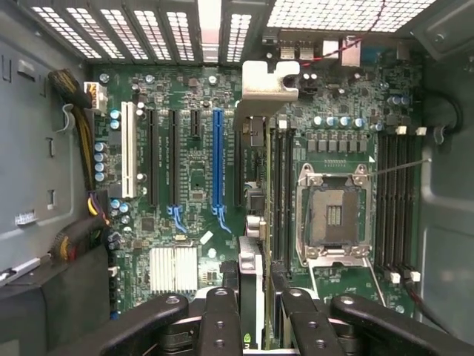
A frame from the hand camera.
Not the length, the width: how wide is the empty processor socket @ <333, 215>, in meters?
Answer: 0.078m.
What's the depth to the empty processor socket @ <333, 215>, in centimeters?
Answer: 28.9cm.
